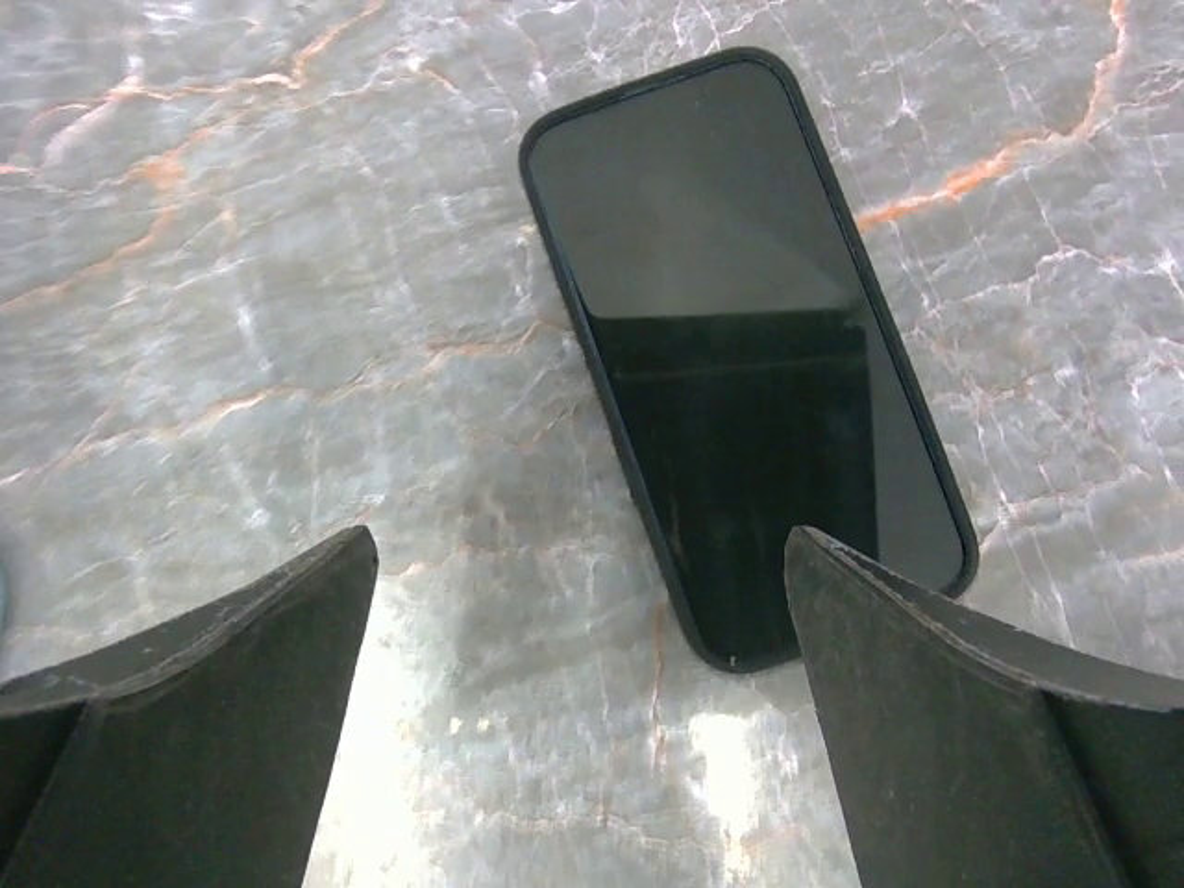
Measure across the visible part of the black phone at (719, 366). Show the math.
Actual size ≈ 7.4 cm
Opposite edges: (605, 409), (884, 305)
Size in the image = √((884 − 605)² + (409 − 305)²) = 298 px
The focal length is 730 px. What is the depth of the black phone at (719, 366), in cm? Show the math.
Distance = focal length × actual size ÷ size in the image = 730 × 7.4 ÷ 298 = 18.1 cm
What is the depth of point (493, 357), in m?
0.19
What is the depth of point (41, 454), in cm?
19.7
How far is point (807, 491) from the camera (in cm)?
17.7
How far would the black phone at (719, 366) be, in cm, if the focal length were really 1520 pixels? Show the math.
Distance = focal length × actual size ÷ size in the image = 1520 × 7.4 ÷ 298 = 37.7 cm
